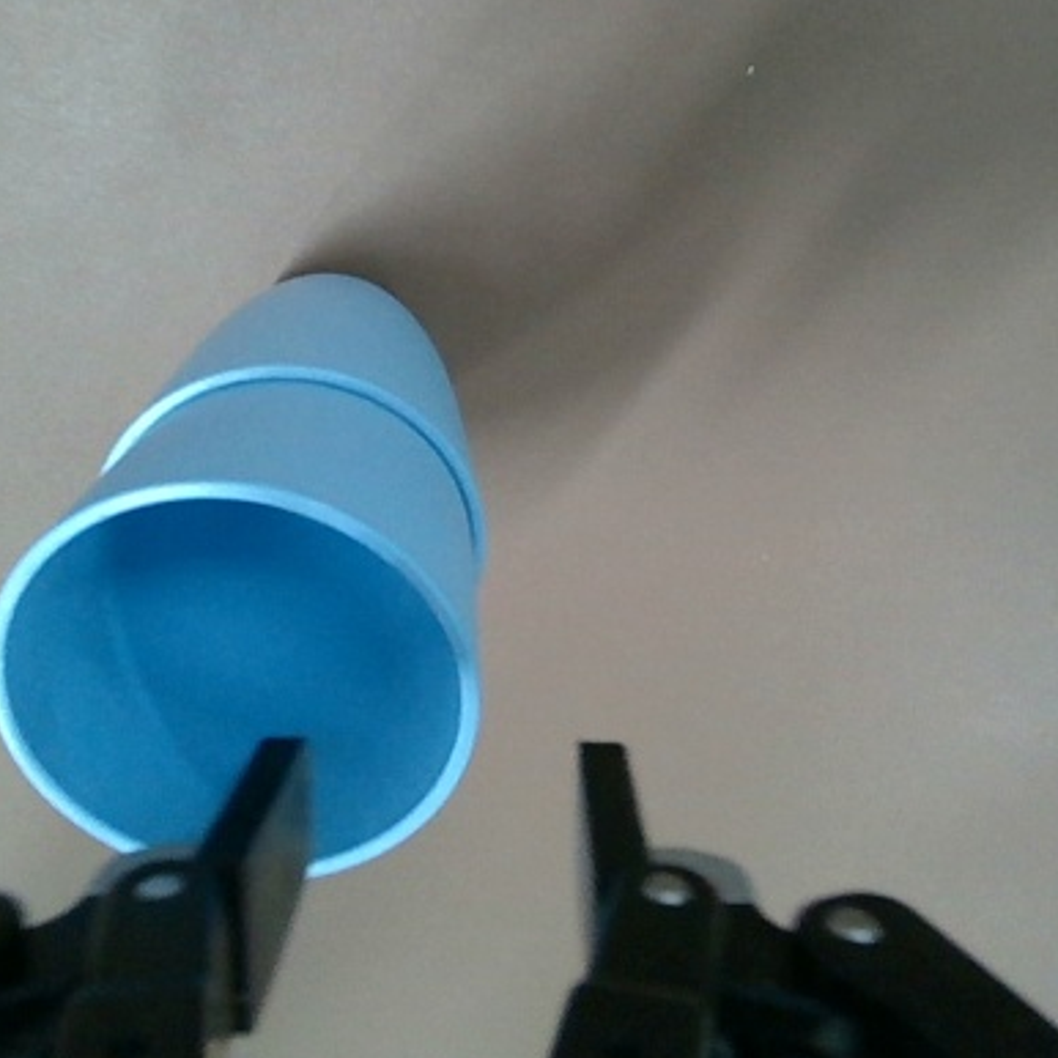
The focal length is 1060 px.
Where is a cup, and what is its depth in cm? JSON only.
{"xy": [259, 576], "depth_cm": 24.5}
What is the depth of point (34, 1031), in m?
0.10
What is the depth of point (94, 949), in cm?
10.5
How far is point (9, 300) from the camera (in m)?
0.30
